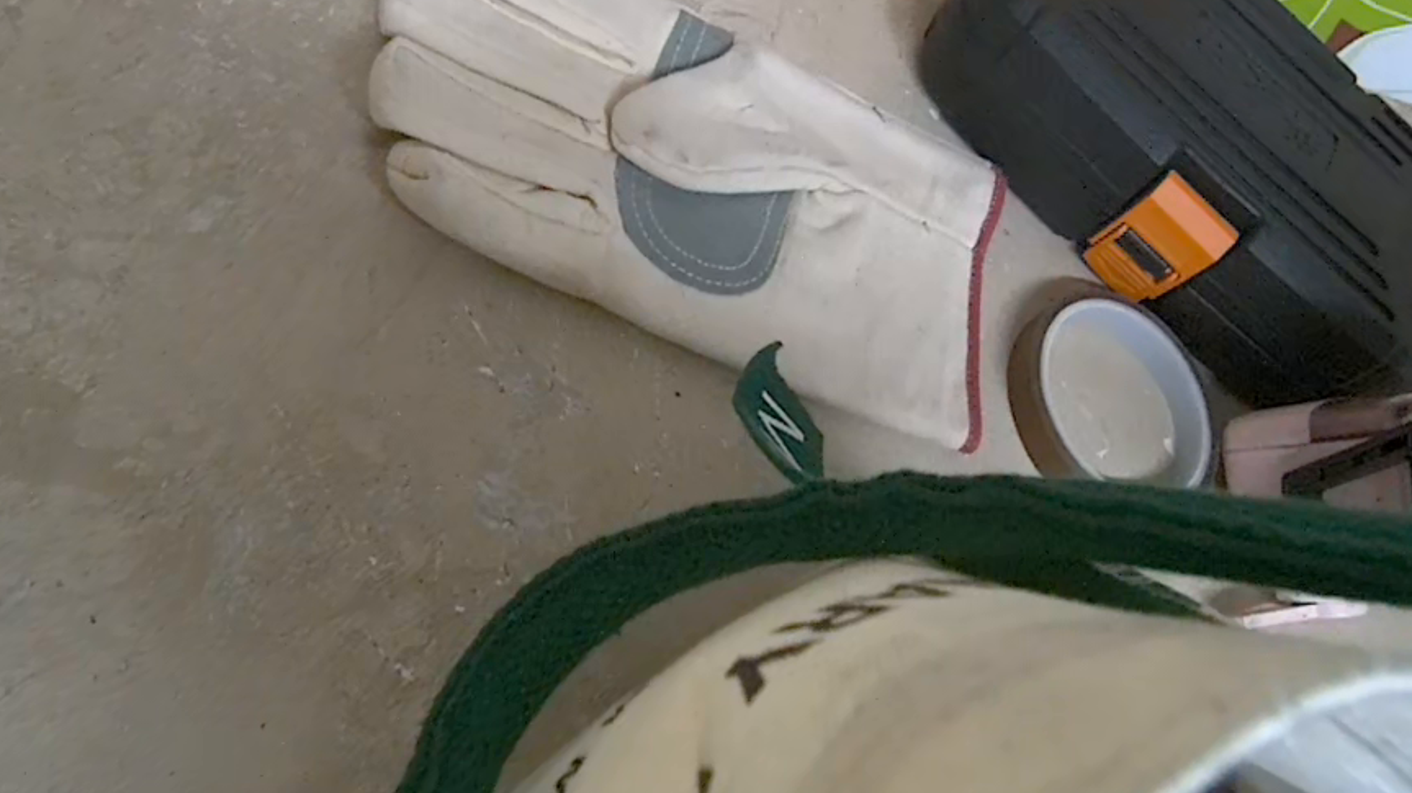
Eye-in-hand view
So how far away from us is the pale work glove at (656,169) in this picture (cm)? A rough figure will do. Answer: Roughly 39 cm from the viewpoint.
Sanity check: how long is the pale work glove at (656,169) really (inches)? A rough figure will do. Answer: It's 10 in long.
